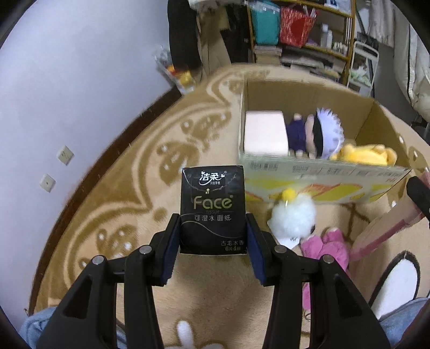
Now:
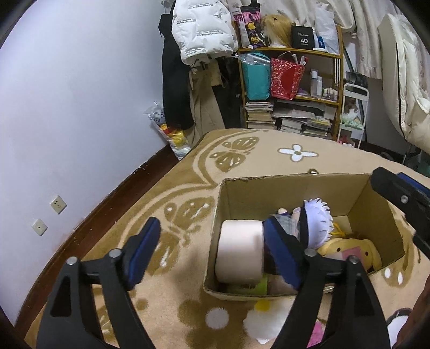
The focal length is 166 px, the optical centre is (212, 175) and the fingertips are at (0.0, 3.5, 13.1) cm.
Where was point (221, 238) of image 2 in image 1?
[246, 123]
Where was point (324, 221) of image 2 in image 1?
[336, 130]
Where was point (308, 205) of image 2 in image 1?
[320, 114]
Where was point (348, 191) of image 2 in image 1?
[355, 111]
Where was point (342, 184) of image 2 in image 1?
[350, 102]
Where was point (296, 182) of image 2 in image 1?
[309, 90]
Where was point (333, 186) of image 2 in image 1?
[342, 103]
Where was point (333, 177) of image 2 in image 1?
[342, 93]
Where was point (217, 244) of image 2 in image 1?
[244, 127]
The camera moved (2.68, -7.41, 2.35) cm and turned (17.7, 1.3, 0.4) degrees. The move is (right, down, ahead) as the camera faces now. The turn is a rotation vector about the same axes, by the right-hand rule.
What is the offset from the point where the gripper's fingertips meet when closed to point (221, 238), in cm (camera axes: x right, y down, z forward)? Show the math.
In image 1: (246, 123)
Lens distortion: too large to triangulate
Depth ≈ 18.3 cm
Right of the camera ≈ 1.1 cm
Down from the camera ≈ 7.3 cm
From the fingertips = (right, down, depth) − fingertips = (1.1, 7.3, 18.3) − (0.0, 3.5, 13.1) = (1.1, 3.8, 5.2) cm
Between the fingers? no
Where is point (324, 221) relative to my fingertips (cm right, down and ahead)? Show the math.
In image 1: (336, 130)
Lens distortion: too large to triangulate
Depth ≈ 19.6 cm
Right of the camera ≈ 16.3 cm
Down from the camera ≈ 6.8 cm
From the fingertips = (right, down, depth) − fingertips = (16.3, 6.8, 19.6) − (0.0, 3.5, 13.1) = (16.3, 3.3, 6.5) cm
Between the fingers? no
